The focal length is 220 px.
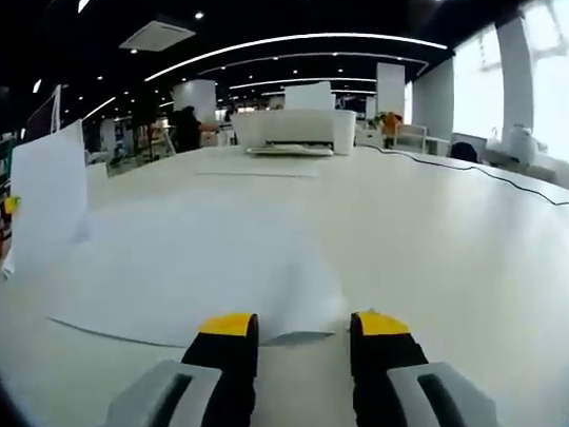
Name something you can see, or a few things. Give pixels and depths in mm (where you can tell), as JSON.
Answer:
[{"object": "white table", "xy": [471, 265], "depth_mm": 141}, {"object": "thin cable", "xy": [507, 180]}, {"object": "white printer", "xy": [297, 131], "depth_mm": 716}]

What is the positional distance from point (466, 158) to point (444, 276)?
2.113 m

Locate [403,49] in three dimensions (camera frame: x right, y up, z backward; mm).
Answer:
(2476, 3623, -3311)

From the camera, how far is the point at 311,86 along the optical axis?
34.88 inches

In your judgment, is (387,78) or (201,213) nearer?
(201,213)

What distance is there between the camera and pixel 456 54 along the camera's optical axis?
234.7cm

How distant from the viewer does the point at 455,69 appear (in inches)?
100.22

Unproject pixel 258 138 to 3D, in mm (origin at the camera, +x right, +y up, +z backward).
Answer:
(-96, 268, -763)

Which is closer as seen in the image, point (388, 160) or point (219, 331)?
point (219, 331)

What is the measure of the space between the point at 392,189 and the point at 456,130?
423.5 cm

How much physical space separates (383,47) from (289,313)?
5469 mm

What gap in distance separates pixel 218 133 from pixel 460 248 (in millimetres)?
3732

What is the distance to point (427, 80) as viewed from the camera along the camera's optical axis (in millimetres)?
4018

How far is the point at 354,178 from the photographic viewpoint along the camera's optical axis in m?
0.414

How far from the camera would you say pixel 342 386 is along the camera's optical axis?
0.077 metres

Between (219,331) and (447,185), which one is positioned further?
(447,185)

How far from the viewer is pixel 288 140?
75.8 cm

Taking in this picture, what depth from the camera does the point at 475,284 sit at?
0.391 feet
